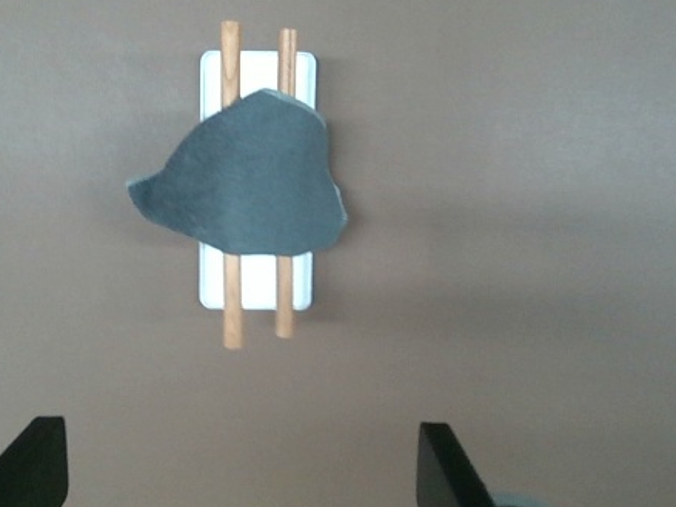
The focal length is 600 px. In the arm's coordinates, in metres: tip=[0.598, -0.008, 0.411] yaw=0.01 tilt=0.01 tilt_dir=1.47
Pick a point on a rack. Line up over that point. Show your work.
Rack: pixel (257, 281)
Going straight down, the gripper lands at: (271, 264)
Error right in the image ~ -0.013 m
Error up in the image ~ -0.016 m
Image right, in the arm's axes = (cos(yaw), sin(yaw)) = (cos(0.01), sin(0.01)) = (1.000, 0.010)
Image up, in the arm's axes = (-sin(yaw), cos(yaw)) = (-0.010, 1.000)
Move = error right * image right + error up * image up = -0.013 * (1.000, 0.010) + (-0.016) * (-0.010, 1.000) = (-0.013, -0.016) m
Target = tip + move = (0.598, -0.008) + (-0.013, -0.016) = (0.585, -0.024) m
Length of the move = sqrt((-0.013)**2 + (-0.016)**2) = 0.021 m
Lined up to begin with (within 0.02 m)? 0.021 >= 0.02, so no
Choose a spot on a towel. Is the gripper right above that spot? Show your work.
Towel: pixel (245, 177)
Going straight down, the gripper lands at: (271, 264)
Error right in the image ~ -0.015 m
Error up in the image ~ 0.080 m
Image right, in the arm's axes = (cos(yaw), sin(yaw)) = (cos(0.01), sin(0.01)) = (1.000, 0.010)
Image up, in the arm's axes = (-sin(yaw), cos(yaw)) = (-0.010, 1.000)
Move = error right * image right + error up * image up = -0.015 * (1.000, 0.010) + 0.080 * (-0.010, 1.000) = (-0.016, 0.080) m
Target = tip + move = (0.598, -0.008) + (-0.016, 0.080) = (0.582, 0.072) m
Length of the move = sqrt((-0.016)**2 + 0.080**2) = 0.082 m
Lined up (within 0.02 m)? 0.082 >= 0.02, so no
